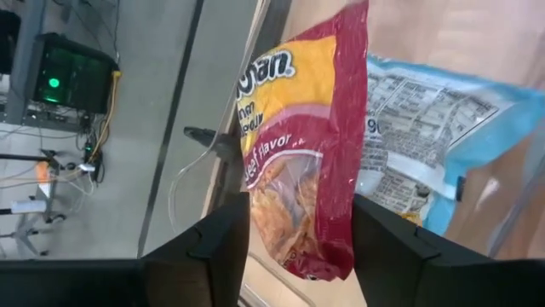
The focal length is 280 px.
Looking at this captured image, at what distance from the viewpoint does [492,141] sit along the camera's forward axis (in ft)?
0.477

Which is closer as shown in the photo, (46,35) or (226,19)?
(226,19)

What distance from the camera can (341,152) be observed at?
93mm

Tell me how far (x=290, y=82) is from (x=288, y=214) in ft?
0.166

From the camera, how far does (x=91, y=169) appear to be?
2.335 m

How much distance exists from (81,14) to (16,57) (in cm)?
86.5

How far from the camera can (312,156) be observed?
3.89 inches

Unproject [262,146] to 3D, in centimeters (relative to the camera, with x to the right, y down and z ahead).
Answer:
(-0.5, -0.4, 11.2)

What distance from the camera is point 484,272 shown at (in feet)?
0.143

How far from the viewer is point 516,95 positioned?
132mm

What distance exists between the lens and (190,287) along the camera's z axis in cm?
4.7

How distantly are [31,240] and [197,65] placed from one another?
2.751 metres

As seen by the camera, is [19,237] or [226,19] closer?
[226,19]

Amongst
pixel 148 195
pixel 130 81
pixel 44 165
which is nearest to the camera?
pixel 148 195

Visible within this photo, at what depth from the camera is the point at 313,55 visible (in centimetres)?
10.3

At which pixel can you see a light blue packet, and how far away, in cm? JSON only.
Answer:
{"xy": [427, 146], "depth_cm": 15.2}

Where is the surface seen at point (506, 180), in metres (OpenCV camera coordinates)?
(0.144, 0.015, 0.170)

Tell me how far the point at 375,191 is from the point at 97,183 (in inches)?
106.07
